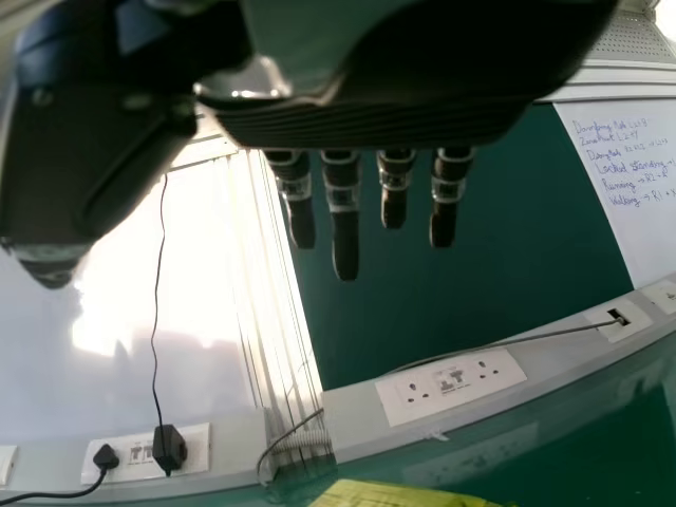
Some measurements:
Query: the spot at pixel (104, 378) further than 40 cm from cam
Return a boolean.
Result: true
Query: How far apart, point to point, are the spot at pixel (25, 382) and the spot at pixel (150, 376) (centimeters)?
Result: 29.4
Query: If I drew a straight line from the spot at pixel (104, 378) to the spot at pixel (288, 396), how long would it be (centimeters)?
Result: 34.3
Query: How much greater is the camera distance to the spot at pixel (112, 271) than to the spot at pixel (264, 434) (centimeters)?
Result: 10.9
